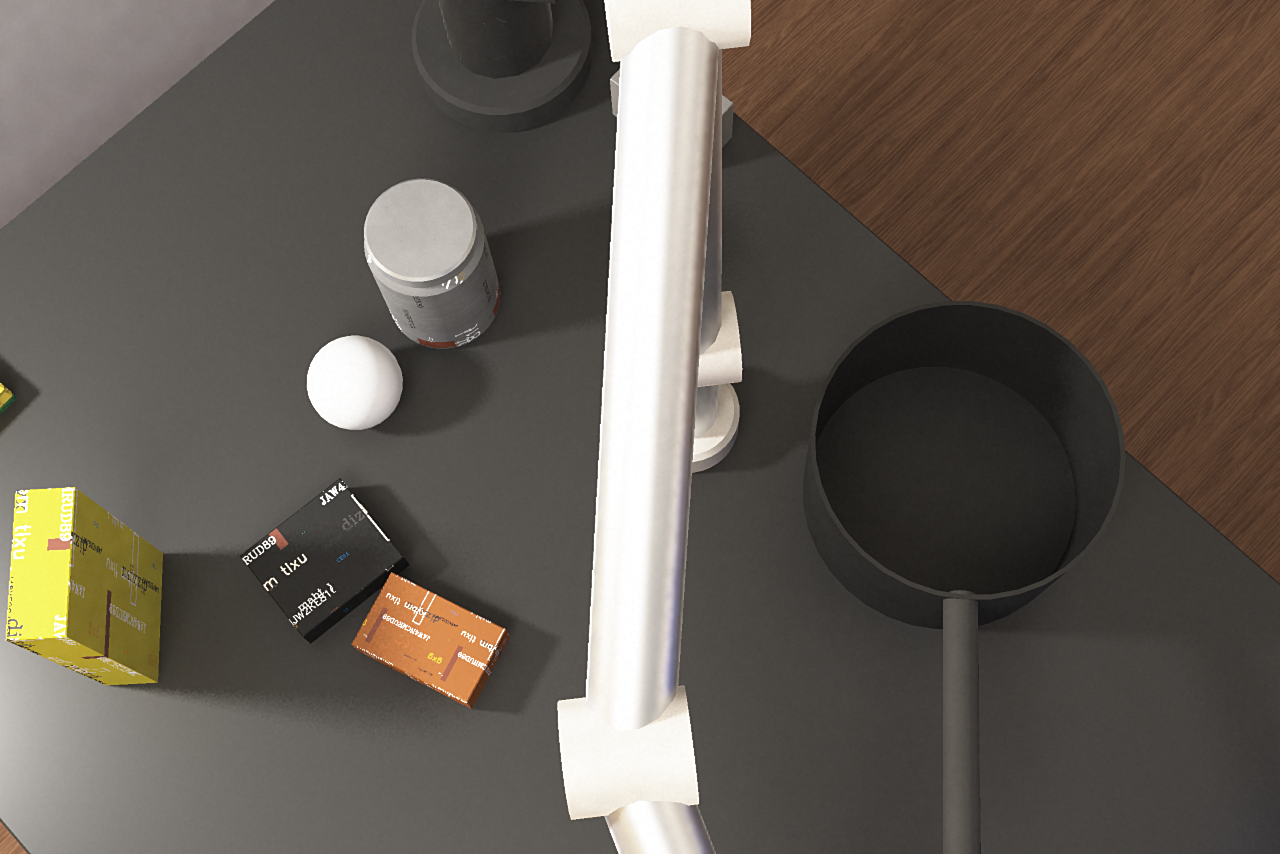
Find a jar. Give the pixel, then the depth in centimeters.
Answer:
(432, 263), 107.0 centimeters

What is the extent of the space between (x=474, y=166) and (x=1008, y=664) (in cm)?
53.7

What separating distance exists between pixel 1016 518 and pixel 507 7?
1.652ft

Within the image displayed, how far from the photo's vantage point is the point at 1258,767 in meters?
1.080

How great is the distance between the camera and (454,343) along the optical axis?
1173 mm

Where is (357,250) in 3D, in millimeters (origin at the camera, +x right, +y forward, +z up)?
(-212, 1212, 132)

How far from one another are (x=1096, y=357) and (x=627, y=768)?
1.241 metres

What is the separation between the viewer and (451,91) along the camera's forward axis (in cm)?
121.1

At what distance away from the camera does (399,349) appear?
1.187 metres

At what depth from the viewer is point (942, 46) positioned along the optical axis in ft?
6.489

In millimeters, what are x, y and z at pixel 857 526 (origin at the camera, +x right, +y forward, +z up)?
(152, 1133, -70)

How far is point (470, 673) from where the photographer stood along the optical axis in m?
1.084

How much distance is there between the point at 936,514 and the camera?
113.4cm

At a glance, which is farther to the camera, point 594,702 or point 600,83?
point 600,83

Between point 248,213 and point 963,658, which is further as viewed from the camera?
point 248,213

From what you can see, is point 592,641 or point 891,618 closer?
point 592,641

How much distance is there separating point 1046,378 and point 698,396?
251 millimetres

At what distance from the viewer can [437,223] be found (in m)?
1.079
